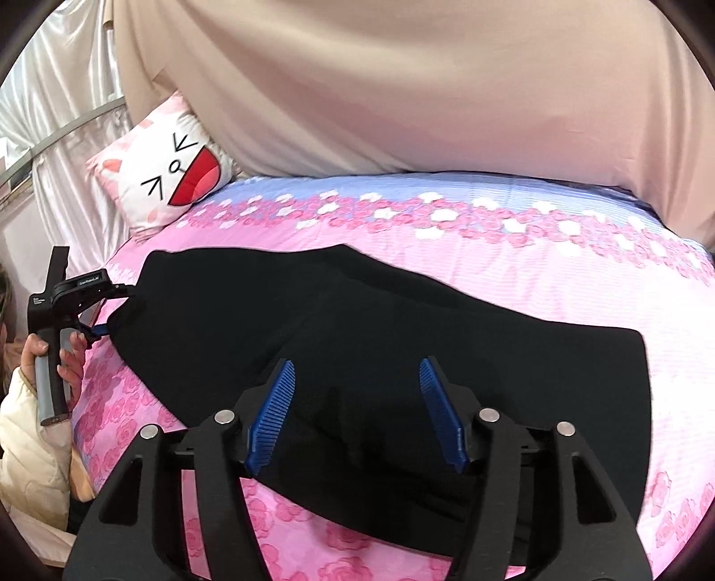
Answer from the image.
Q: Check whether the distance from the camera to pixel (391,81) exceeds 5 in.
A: Yes.
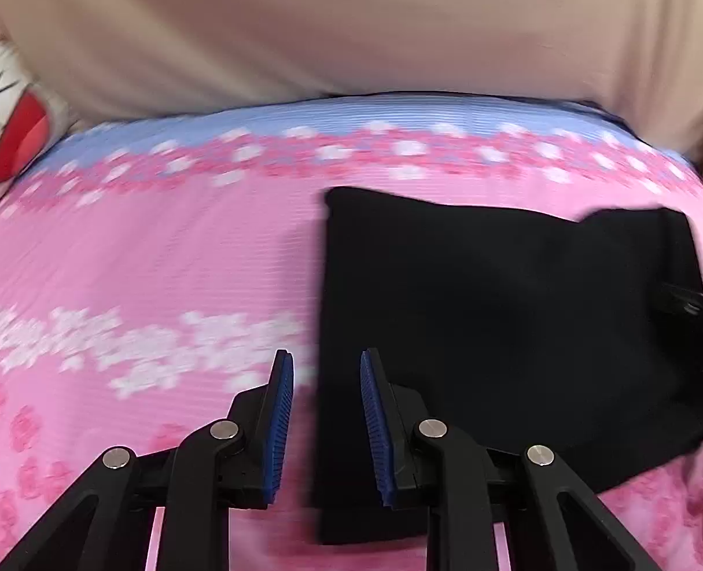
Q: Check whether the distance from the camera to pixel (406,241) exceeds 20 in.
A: No.
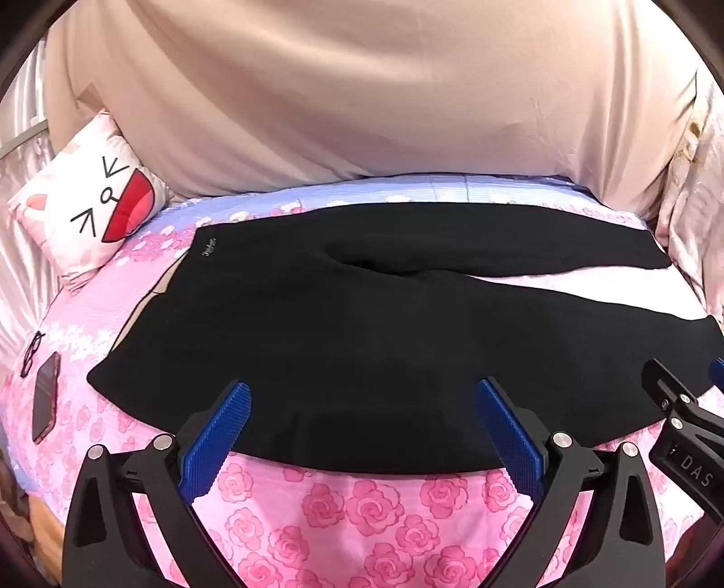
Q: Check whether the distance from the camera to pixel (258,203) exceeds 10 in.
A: Yes.
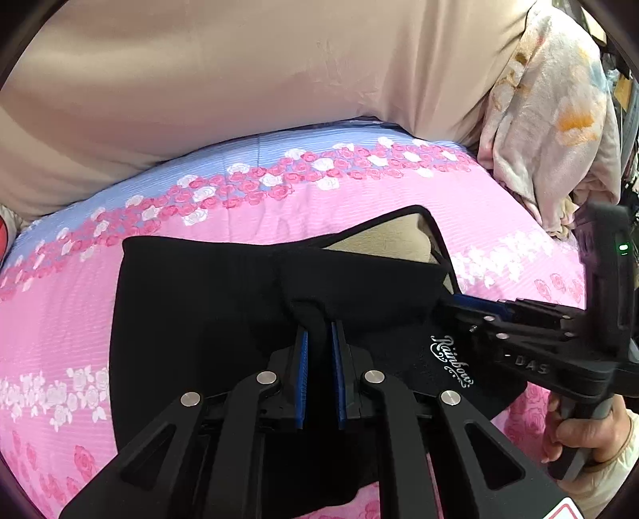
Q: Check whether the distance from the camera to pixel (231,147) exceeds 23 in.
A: No.
